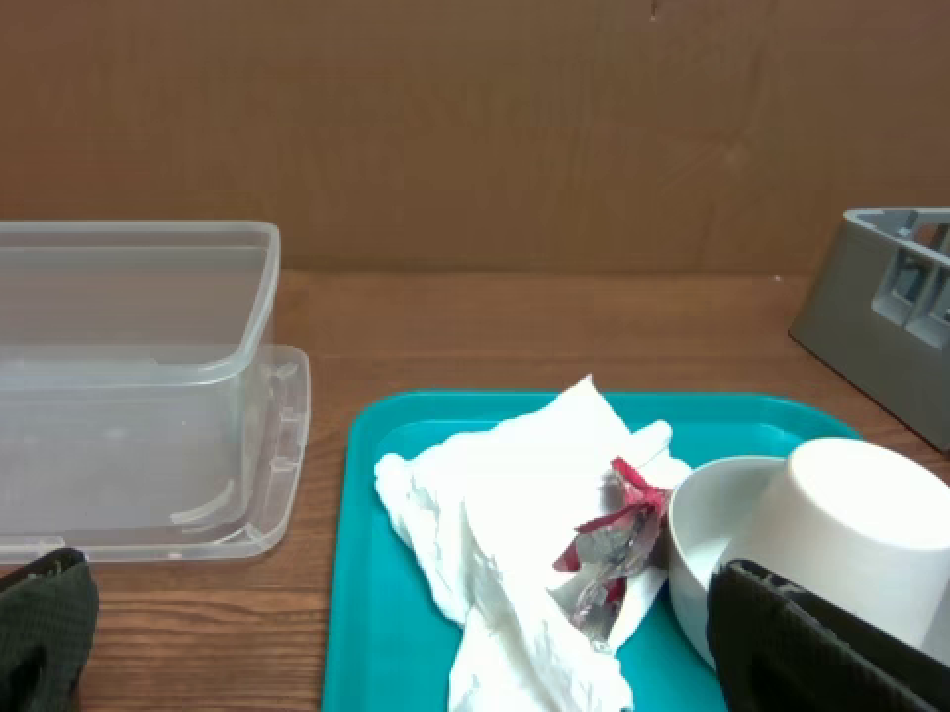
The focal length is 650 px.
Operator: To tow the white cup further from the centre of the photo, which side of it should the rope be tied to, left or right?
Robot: right
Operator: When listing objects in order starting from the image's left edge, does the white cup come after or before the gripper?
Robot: after
